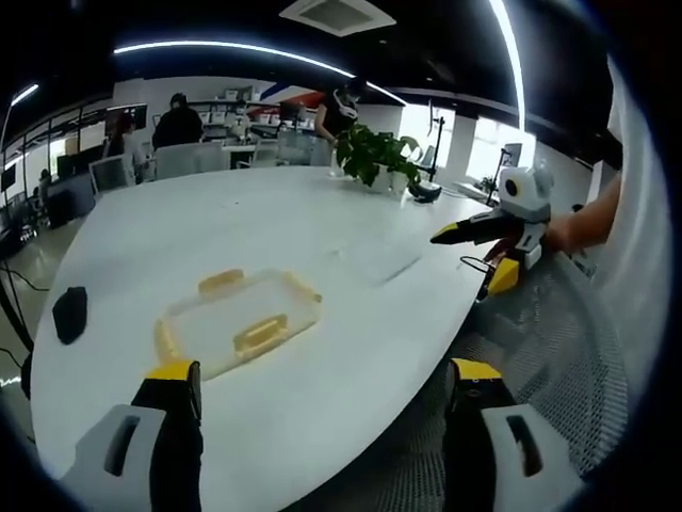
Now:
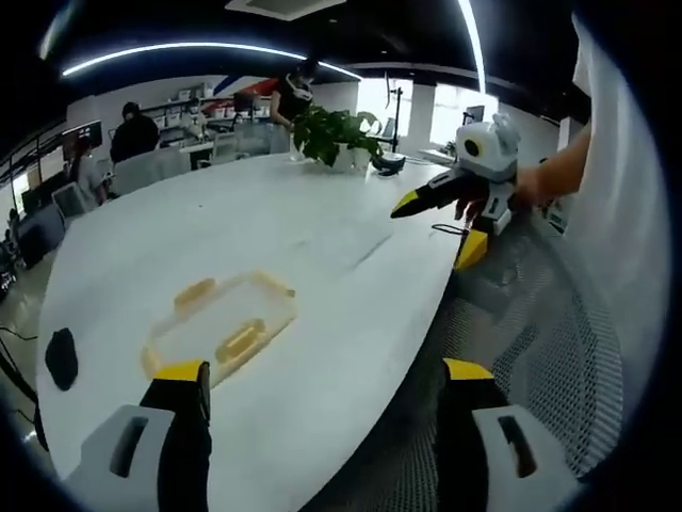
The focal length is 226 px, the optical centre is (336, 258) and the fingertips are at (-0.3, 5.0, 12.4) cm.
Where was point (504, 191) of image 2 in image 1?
[537, 230]
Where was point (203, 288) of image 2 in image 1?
[229, 277]
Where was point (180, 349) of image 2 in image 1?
[196, 329]
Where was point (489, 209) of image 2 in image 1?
[523, 243]
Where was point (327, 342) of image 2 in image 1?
[346, 349]
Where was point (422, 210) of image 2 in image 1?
[460, 242]
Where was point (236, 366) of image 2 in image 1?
[253, 356]
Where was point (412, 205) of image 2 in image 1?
[450, 234]
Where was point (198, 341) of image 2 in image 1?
[217, 325]
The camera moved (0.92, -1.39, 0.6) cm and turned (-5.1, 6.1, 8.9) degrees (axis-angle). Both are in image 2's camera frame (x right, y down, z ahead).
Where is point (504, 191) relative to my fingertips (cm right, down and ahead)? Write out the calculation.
Same point in image 1: (537, 230)
Lens distortion: too large to triangulate
Estimated depth ≈ 21.3 cm
Right of the camera ≈ 20.9 cm
Down from the camera ≈ -8.3 cm
Offset = (right, down, depth) - fingertips = (20.9, -8.3, 21.3) - (-0.3, 5.0, 12.4) = (21.2, -13.3, 8.9) cm
Is that point where the fingertips would close? no
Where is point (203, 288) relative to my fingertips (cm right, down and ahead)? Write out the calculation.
Same point in image 1: (229, 277)
Lens distortion: too large to triangulate
Estimated depth ≈ 25.0 cm
Right of the camera ≈ -16.9 cm
Down from the camera ≈ 3.8 cm
Offset = (right, down, depth) - fingertips = (-16.9, 3.8, 25.0) - (-0.3, 5.0, 12.4) = (-16.6, -1.2, 12.6) cm
Is that point where the fingertips would close? no
